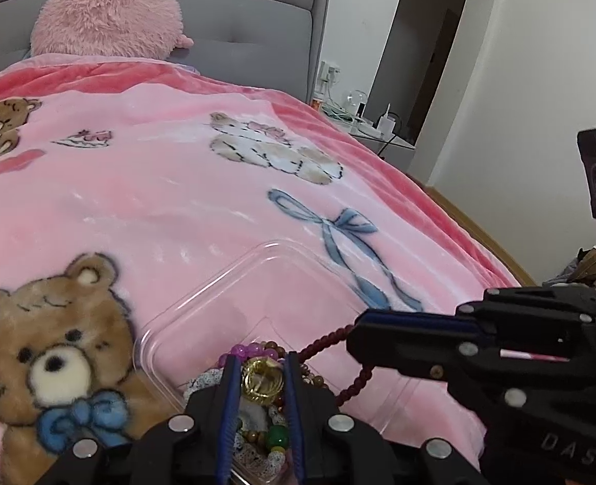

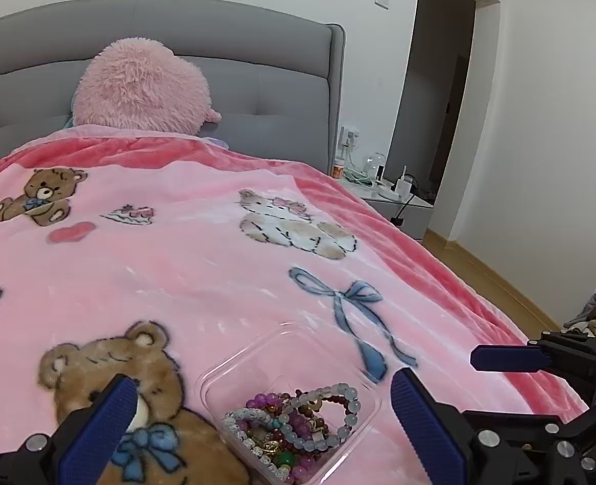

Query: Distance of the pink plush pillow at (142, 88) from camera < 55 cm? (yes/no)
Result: no
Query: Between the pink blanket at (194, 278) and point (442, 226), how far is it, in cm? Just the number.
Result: 224.1
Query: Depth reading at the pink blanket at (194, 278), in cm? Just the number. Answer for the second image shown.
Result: 36.3
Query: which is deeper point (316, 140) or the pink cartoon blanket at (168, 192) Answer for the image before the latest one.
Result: point (316, 140)
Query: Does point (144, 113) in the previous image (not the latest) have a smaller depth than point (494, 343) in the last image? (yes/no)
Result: no
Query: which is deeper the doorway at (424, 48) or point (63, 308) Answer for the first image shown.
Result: doorway at (424, 48)
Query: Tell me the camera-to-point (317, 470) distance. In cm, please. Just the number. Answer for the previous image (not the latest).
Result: 6.0
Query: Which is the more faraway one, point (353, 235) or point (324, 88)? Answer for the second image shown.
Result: point (324, 88)
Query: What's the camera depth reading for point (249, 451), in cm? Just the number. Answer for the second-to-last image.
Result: 13.3
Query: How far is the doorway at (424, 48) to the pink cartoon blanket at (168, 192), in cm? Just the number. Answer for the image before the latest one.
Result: 415.1
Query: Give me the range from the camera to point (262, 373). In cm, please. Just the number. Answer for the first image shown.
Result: 11.4
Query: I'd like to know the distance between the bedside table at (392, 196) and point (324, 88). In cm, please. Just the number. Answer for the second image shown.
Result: 50.0
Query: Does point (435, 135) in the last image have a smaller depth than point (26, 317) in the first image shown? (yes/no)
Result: no
